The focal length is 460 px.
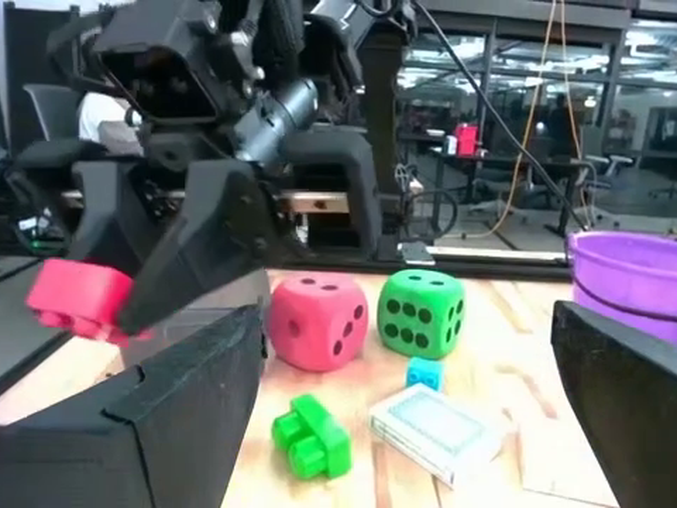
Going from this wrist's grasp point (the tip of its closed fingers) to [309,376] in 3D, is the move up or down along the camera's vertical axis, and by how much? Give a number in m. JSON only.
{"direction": "down", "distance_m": 0.104}

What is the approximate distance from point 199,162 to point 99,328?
7.6 centimetres

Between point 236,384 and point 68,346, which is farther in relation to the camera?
point 68,346

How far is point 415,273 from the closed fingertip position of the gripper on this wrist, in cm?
43.2

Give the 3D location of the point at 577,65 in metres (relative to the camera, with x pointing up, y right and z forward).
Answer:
(1.846, 2.343, 4.292)

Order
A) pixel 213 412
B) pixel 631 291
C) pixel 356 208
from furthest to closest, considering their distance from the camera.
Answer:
pixel 631 291
pixel 356 208
pixel 213 412

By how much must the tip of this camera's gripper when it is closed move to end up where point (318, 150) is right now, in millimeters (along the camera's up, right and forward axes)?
(60, -27, 83)

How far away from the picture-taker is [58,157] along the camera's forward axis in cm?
24.0

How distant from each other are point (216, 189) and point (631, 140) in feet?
17.562

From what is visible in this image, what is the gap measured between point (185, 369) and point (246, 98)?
0.187 m

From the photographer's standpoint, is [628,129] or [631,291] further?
[628,129]

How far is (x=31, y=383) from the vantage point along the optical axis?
43.5cm

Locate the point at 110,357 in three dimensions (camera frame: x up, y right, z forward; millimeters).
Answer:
(-105, -229, 482)

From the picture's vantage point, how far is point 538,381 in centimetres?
46.1

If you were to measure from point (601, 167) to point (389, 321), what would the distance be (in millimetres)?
4823

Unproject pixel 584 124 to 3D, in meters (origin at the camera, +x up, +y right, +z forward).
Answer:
(1.287, 2.454, 4.374)

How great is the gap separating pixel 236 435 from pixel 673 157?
5.653 m

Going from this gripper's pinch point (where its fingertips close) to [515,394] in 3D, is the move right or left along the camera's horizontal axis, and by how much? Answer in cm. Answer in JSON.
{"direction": "right", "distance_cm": 15.6}

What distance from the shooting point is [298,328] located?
18.20 inches

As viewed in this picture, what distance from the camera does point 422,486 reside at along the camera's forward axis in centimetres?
32.8

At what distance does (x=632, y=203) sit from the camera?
4.588 m

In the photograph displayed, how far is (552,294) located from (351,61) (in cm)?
54.3

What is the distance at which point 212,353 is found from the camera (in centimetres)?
8.1

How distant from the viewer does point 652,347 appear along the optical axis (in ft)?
0.249

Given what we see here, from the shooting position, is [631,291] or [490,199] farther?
[490,199]

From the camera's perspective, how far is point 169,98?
220 millimetres

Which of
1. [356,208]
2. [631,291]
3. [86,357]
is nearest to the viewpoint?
[356,208]
